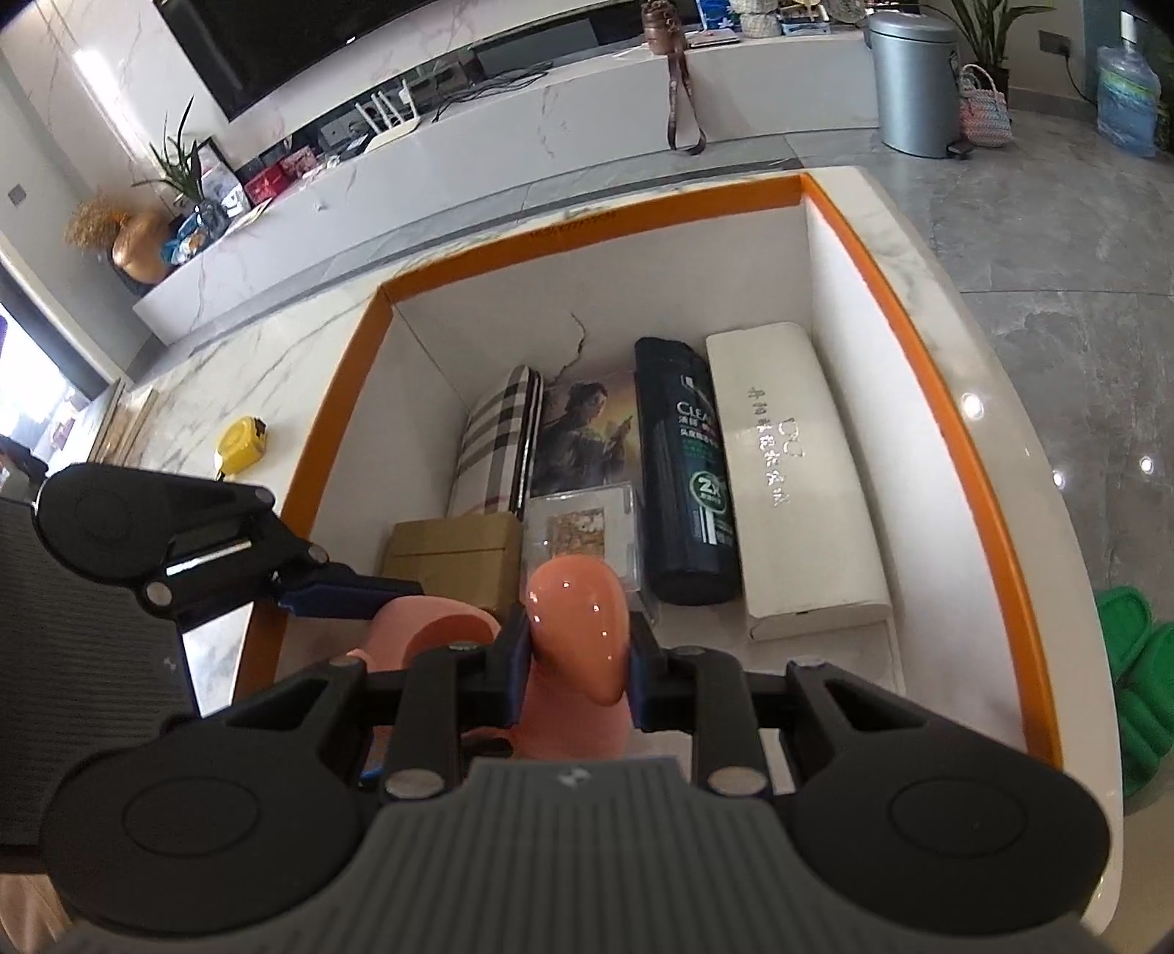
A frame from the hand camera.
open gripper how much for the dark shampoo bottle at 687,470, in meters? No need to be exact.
0.04 m
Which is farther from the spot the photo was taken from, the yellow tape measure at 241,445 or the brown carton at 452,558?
The yellow tape measure
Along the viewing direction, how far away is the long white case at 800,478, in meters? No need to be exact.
0.22 m
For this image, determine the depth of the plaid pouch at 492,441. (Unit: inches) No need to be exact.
11 in
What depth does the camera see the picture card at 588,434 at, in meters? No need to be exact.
0.27 m
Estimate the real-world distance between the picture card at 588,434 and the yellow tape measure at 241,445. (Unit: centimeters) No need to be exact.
33 cm
